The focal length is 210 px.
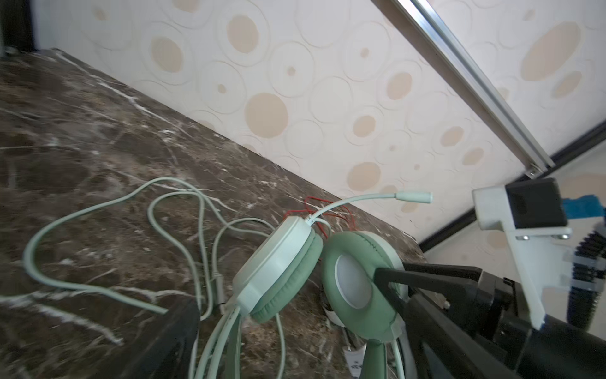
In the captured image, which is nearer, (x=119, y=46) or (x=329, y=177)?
(x=119, y=46)

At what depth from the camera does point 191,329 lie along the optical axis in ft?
0.281

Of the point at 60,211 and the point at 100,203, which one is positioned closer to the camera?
the point at 60,211

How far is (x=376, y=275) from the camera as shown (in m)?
0.214

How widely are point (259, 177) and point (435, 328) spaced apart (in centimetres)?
45.9

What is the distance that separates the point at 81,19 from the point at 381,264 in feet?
2.021

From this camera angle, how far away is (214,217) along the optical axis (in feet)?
1.184

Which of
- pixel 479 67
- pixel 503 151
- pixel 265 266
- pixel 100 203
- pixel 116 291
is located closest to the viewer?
pixel 265 266

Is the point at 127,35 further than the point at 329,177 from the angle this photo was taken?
No

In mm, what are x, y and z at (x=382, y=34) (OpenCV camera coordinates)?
(165, -290, 425)

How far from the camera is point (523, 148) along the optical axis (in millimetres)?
575

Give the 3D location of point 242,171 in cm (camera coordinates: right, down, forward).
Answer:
(-13.1, -3.8, 48.0)

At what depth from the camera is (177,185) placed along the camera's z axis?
0.361 meters

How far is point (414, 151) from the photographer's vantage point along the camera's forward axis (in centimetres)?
60.4

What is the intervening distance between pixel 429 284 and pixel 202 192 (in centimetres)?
35.7

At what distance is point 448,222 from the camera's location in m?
0.803

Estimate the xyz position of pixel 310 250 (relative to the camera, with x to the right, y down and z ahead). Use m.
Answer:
(0.008, 0.047, 0.176)

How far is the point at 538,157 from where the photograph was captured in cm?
59.6

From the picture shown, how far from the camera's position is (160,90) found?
18.12 inches

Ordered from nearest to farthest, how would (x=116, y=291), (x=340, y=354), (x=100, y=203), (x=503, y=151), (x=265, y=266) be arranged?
1. (x=265, y=266)
2. (x=116, y=291)
3. (x=100, y=203)
4. (x=340, y=354)
5. (x=503, y=151)

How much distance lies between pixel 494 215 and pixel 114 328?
1.159 feet

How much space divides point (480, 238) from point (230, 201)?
82.6 cm

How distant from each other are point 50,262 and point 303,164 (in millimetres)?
491
